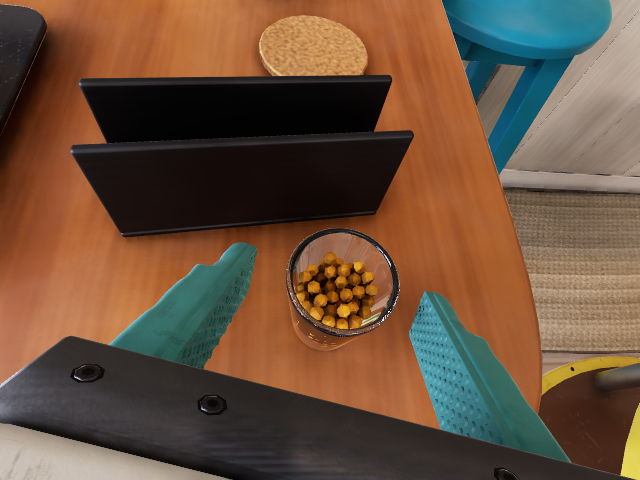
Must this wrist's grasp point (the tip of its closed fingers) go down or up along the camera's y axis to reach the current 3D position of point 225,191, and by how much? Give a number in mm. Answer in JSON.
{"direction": "up", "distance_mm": 49}

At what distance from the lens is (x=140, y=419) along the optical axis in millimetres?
58

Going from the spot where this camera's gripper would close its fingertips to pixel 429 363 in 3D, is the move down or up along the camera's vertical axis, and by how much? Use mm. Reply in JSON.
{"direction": "down", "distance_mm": 23}

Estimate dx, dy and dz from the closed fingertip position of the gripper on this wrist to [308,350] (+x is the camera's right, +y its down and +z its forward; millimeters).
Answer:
(-13, 35, 27)

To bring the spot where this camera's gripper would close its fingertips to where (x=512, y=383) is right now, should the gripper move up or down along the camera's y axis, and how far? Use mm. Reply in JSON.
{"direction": "down", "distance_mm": 19}

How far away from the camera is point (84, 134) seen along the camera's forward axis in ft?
0.844

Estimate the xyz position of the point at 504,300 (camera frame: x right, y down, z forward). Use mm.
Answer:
(114, 37, 243)

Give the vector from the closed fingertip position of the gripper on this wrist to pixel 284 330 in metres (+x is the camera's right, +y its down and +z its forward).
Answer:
(-0.026, 0.025, 0.030)

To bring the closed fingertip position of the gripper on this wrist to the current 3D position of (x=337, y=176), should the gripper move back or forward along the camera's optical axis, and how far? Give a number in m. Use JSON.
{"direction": "forward", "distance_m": 0.028}

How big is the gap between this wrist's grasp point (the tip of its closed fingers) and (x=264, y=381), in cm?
6.2

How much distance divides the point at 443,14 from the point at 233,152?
31.5 cm

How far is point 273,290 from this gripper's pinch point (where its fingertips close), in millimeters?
53

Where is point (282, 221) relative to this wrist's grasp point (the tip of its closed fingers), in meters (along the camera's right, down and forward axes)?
(-0.030, -0.036, 0.059)

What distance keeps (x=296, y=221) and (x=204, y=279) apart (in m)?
0.119

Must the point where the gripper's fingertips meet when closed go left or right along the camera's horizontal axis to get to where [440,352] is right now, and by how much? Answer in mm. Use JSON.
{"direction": "right", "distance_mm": 37}

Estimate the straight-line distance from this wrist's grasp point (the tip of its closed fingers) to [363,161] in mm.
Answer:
70

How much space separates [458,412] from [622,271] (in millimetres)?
1396

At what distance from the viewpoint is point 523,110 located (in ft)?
1.944

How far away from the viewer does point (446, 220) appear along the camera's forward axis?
0.265m

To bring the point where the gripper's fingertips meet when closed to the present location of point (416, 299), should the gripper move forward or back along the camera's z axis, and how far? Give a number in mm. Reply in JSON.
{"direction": "forward", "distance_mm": 50}
